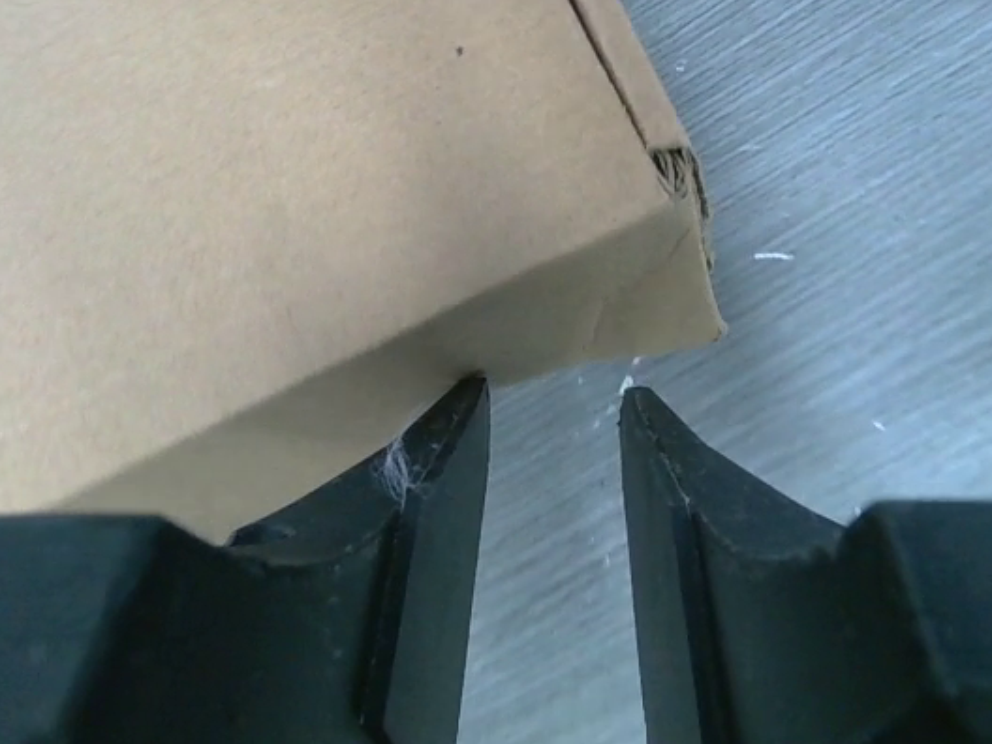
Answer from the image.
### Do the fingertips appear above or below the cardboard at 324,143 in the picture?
below

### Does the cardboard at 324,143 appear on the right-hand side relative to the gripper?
no

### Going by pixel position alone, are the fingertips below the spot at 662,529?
no

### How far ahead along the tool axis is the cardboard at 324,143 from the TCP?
roughly 2.1 centimetres

